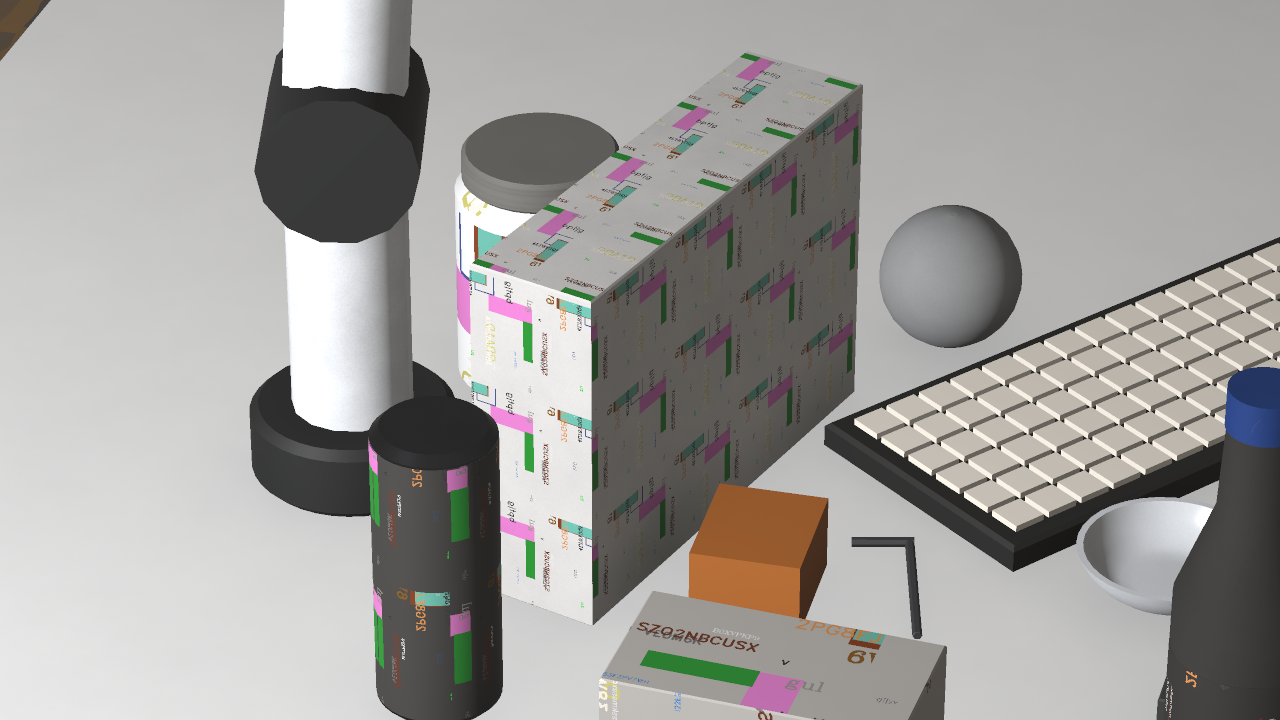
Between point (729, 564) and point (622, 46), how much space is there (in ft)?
1.764

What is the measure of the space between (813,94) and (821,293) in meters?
0.094

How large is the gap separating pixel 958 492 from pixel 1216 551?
323mm

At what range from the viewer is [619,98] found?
2.514 m

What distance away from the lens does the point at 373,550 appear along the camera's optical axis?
201.5cm

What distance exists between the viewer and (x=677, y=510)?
2.144 m

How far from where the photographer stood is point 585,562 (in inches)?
82.28

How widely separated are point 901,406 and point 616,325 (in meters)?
0.224

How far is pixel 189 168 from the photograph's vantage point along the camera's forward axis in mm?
2450

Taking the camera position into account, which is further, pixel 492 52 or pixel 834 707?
pixel 492 52

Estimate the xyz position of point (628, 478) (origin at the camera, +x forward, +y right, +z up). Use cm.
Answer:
(209.5, -0.5, -5.1)

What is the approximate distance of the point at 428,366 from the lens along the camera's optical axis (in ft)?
7.508

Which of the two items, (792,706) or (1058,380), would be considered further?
(1058,380)

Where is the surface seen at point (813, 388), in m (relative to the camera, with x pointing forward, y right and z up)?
(2.230, 0.079, -0.013)

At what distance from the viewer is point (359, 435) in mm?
2171

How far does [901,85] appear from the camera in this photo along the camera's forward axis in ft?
8.289

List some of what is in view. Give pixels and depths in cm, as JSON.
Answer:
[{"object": "block", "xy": [760, 550], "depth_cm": 209.3}, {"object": "hex key", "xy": [910, 571], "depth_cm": 213.6}]

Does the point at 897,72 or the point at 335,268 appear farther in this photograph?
the point at 897,72
